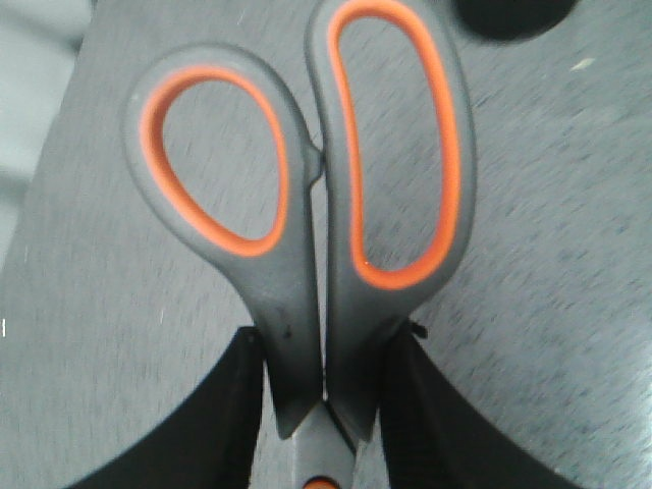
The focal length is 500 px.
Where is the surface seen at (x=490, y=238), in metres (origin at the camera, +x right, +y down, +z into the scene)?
(0.096, 0.009, 0.296)

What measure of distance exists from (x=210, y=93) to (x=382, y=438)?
1.201 feet

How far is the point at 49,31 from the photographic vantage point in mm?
513

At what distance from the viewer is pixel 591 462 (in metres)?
0.25

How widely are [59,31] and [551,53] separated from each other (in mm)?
474

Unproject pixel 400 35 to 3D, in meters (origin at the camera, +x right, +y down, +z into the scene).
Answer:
(0.053, -0.135, 0.361)

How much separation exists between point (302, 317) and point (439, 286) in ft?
0.10

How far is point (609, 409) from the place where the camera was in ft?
0.82

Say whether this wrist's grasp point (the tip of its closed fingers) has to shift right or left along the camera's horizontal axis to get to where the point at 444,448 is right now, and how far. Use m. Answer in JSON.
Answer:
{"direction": "right", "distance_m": 0.017}

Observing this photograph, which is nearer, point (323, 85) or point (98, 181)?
point (323, 85)

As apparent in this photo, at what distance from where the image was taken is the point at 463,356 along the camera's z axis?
28.3 centimetres

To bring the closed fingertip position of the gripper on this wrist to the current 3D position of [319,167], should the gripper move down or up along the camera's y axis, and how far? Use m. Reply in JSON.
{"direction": "up", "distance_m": 0.045}

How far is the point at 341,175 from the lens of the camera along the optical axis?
0.10m

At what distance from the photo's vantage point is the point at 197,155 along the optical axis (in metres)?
0.41

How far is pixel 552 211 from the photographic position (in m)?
0.29

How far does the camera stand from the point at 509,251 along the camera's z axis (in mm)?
289

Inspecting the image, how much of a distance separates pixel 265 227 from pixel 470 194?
0.26 metres

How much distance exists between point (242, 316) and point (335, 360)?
0.25 meters

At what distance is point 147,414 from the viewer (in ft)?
1.16

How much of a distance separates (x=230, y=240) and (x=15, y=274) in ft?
1.40

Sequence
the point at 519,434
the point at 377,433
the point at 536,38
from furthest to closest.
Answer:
the point at 536,38 → the point at 377,433 → the point at 519,434

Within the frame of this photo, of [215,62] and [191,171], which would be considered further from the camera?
[191,171]

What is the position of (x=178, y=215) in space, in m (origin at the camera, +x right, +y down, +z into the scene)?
(-0.031, -0.002, 0.104)

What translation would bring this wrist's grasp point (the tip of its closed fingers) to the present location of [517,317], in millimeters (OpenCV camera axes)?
(105, 18, 161)

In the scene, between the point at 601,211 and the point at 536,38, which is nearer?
the point at 601,211

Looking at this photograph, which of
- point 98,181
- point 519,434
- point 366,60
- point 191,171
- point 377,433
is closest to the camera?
point 519,434

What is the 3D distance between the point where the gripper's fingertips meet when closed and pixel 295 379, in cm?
1.0
